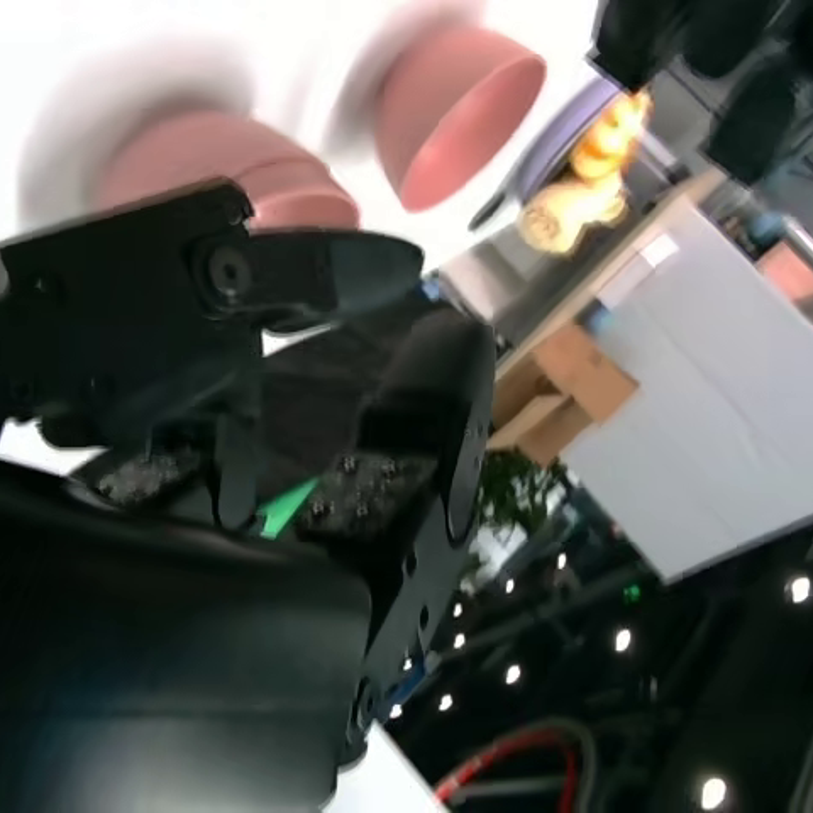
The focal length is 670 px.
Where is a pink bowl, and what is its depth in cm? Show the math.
Location: (461, 88)
Edge pixels: (391, 182), (501, 36)
Span in the image = √((501 - 391)² + (182 - 36)²) = 183 px
Physical span ≈ 10.2 cm
Distance from the camera = focal length · physical span / span in the image = 670 · 10.2 / 183 = 37.3 cm
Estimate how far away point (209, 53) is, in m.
0.290
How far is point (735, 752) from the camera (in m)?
2.707
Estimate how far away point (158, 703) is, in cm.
6.1
